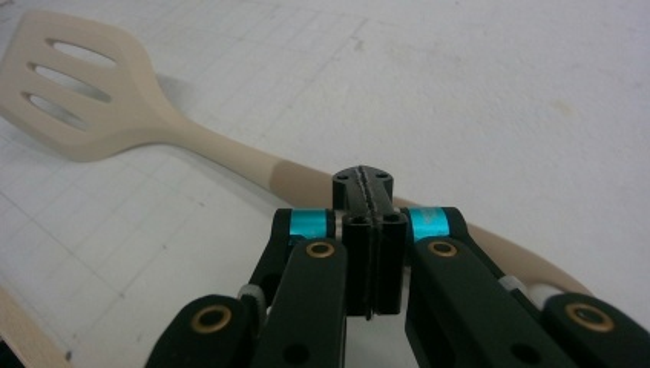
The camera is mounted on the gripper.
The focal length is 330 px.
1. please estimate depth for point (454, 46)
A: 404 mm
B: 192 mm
B
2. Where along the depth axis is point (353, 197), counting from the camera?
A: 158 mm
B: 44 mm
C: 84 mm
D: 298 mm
C
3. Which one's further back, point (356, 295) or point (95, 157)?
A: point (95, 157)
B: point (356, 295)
A
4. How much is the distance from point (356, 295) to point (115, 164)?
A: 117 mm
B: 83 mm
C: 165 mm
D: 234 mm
C
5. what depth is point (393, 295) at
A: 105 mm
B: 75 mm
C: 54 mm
B
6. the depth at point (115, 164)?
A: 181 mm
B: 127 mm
A
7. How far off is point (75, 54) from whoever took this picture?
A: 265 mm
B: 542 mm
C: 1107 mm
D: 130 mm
A
